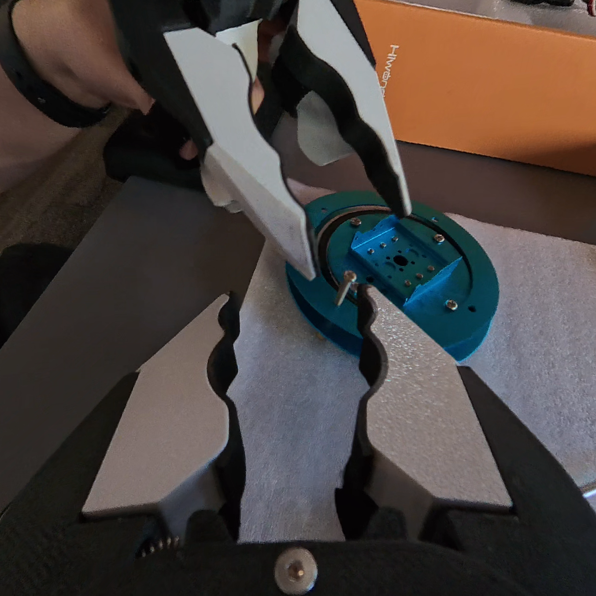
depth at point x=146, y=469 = 2.6 in
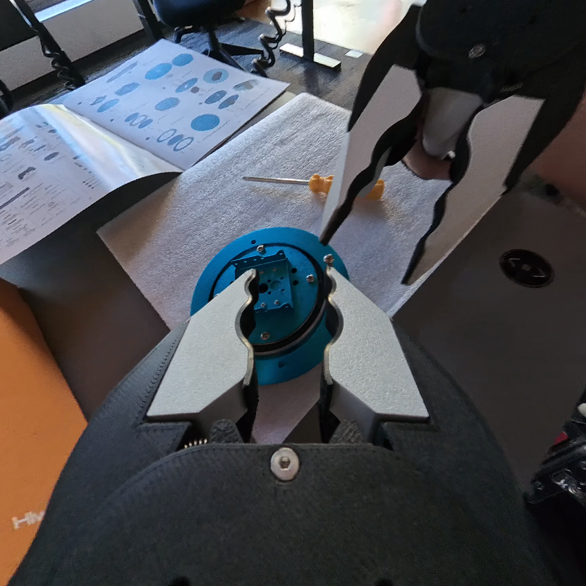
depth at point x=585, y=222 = 7.9 in
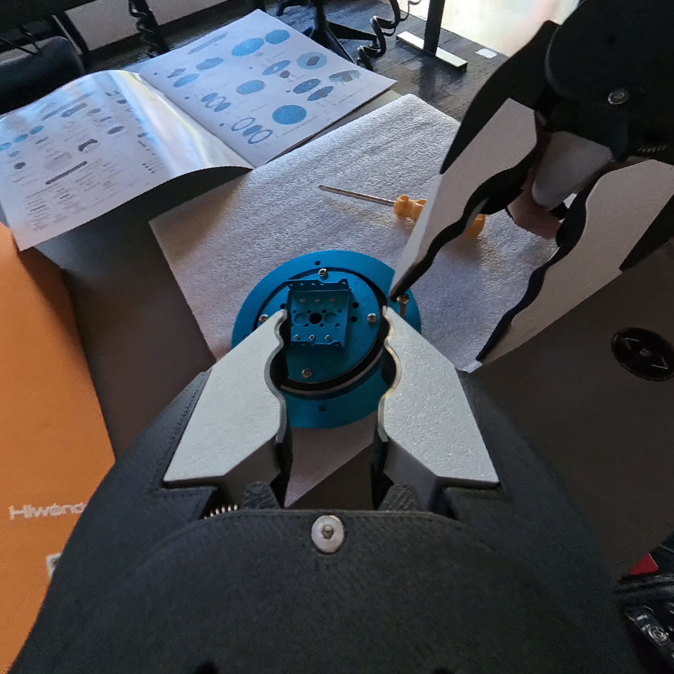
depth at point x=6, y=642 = 3.4 in
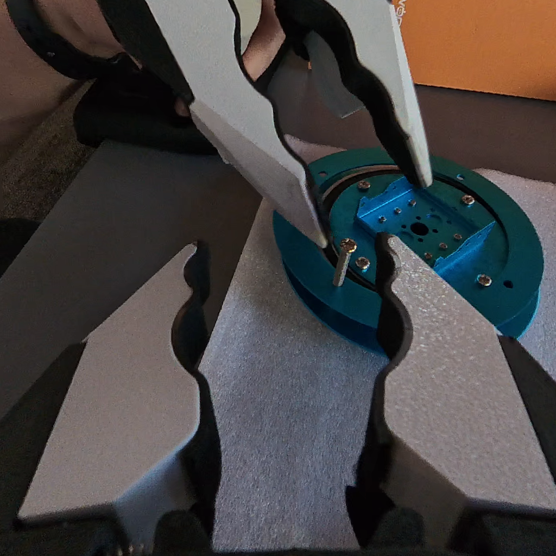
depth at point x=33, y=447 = 2.8 in
